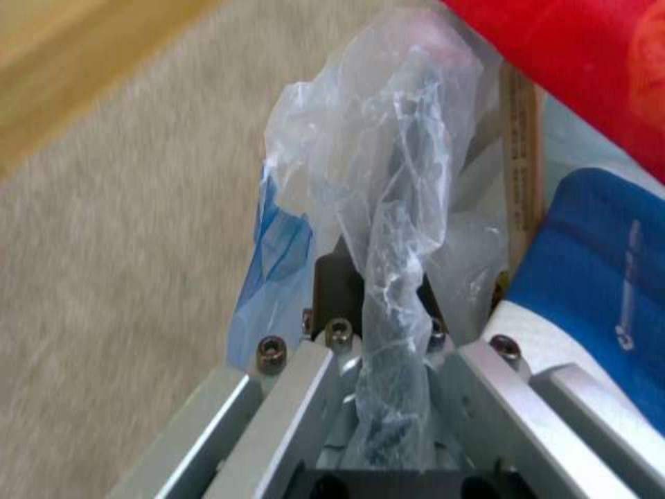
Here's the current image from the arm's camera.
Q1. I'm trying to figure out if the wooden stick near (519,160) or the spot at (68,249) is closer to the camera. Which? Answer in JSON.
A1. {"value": "wooden stick near (519,160)"}

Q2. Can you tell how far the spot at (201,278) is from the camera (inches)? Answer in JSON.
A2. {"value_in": 16.6}

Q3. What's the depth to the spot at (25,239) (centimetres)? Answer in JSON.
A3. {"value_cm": 42.1}

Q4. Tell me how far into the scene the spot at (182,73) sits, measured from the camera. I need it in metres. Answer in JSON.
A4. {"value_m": 0.539}

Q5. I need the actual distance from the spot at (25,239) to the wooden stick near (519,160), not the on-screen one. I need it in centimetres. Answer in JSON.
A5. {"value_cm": 54.6}

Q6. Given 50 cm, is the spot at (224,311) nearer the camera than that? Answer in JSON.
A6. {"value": true}

